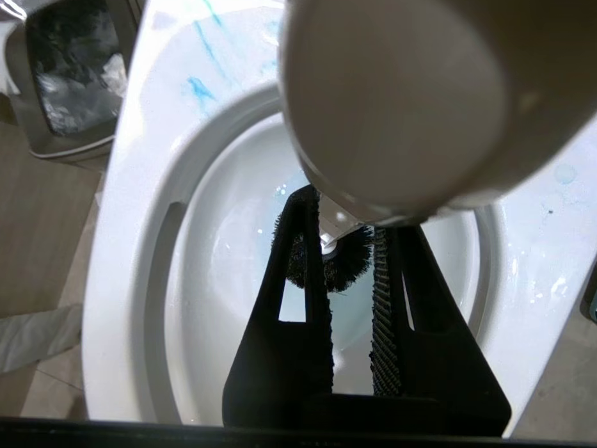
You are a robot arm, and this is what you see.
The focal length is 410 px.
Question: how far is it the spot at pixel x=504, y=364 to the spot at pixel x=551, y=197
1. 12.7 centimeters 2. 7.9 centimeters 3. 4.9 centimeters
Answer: 1

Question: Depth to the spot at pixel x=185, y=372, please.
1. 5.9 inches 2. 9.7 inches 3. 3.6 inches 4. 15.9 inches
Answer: 4

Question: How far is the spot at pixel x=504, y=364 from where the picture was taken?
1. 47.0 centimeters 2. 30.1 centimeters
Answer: 2

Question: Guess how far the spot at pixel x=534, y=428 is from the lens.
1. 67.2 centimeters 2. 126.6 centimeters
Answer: 1

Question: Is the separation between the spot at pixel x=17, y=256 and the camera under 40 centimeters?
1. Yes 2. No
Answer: 2

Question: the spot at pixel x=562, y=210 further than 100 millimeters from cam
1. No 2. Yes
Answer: 2

